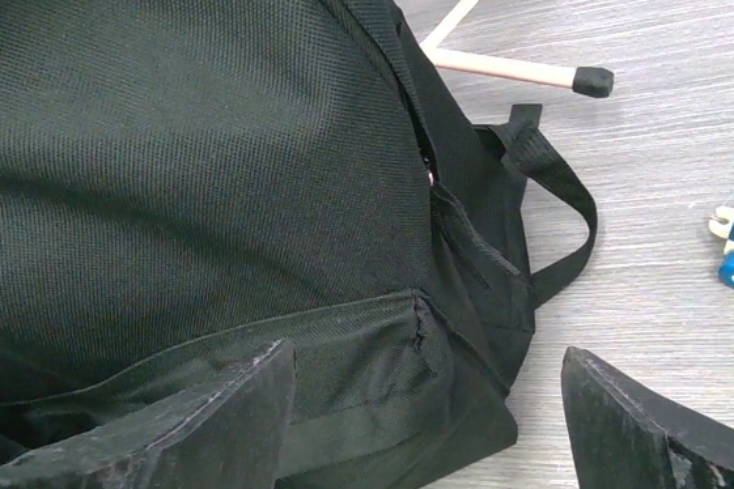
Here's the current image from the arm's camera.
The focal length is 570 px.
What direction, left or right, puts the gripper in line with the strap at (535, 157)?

I'm going with right.

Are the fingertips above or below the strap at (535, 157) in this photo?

In the photo, the fingertips are below the strap at (535, 157).

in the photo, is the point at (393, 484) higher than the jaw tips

No.

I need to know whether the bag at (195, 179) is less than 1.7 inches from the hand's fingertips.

no

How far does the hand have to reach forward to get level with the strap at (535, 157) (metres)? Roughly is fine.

It's 0.21 metres.

